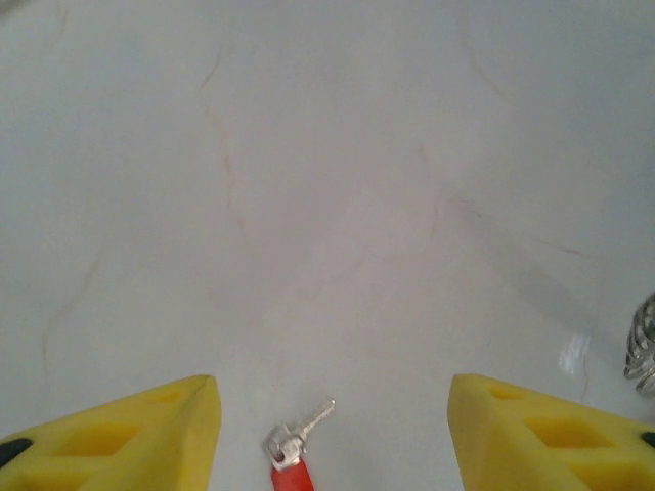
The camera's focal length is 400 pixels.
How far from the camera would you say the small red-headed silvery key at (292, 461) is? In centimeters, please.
24.3cm or so.
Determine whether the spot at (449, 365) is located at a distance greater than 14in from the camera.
no
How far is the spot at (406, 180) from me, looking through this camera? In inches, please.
13.0in or so.
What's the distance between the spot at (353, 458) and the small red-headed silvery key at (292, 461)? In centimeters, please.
Somewhere around 3.8cm.
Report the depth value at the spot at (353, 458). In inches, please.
The camera is 9.8in from the spot at (353, 458).
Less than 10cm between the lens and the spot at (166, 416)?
yes
